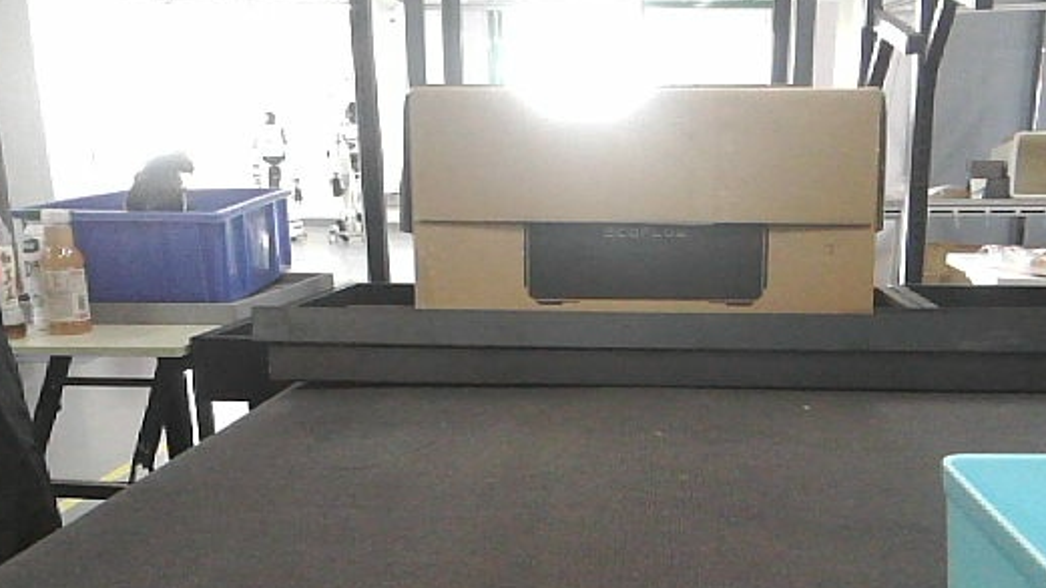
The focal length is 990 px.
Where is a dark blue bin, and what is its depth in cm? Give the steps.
Position in the image: (161, 245)
Edges: (165, 209), (165, 302)
Apparent size = 302 - 209 = 93 px
Actual size ≈ 14.1 cm
Depth = focal length × actual size / apparent size = 990 × 14.1 / 93 = 150.1 cm
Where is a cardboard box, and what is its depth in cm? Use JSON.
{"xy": [641, 199], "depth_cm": 97.6}
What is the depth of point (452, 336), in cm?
99.1
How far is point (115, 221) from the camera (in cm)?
151.1
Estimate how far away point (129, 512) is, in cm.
68.6
